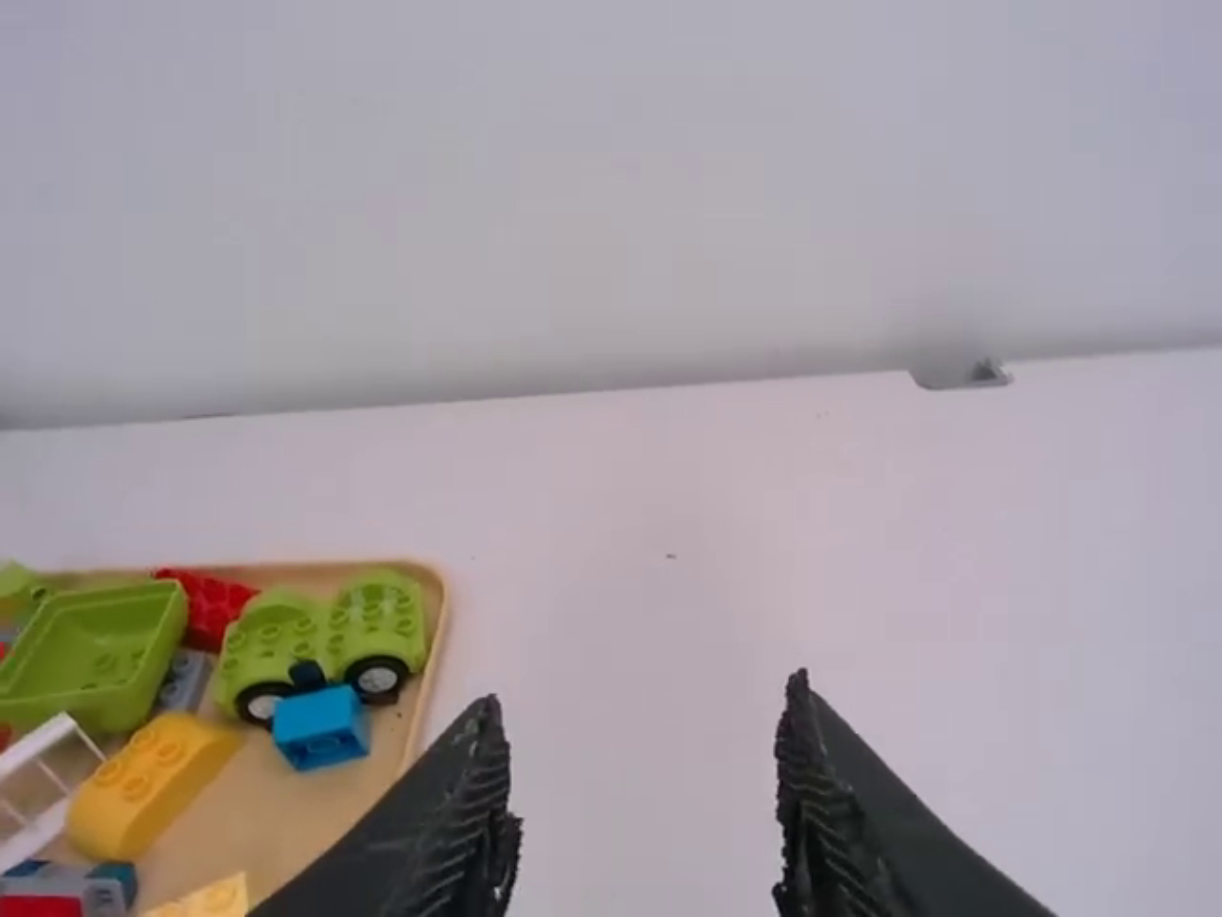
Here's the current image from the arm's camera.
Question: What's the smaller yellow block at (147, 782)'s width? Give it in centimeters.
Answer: ~3.5 centimetres

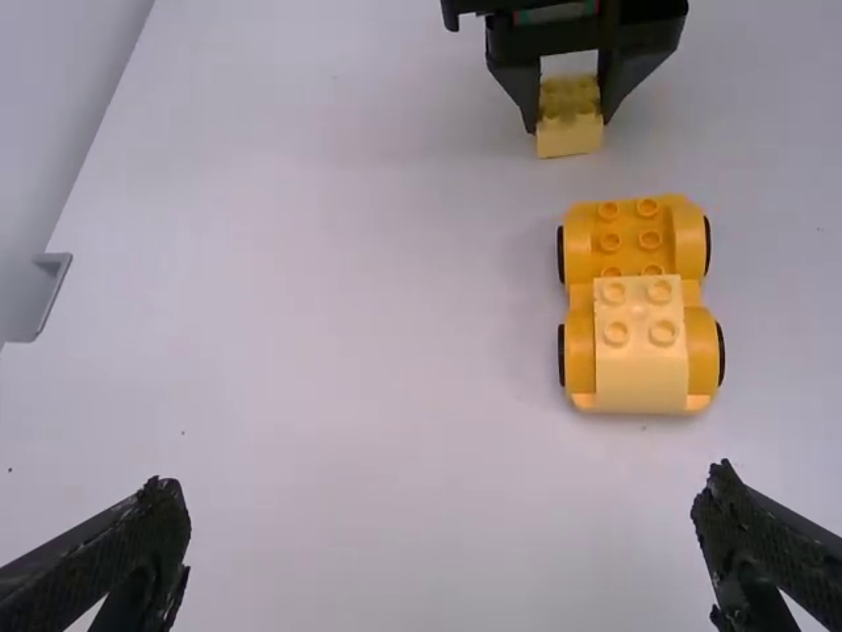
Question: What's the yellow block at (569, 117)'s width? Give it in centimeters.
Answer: ~2.9 centimetres

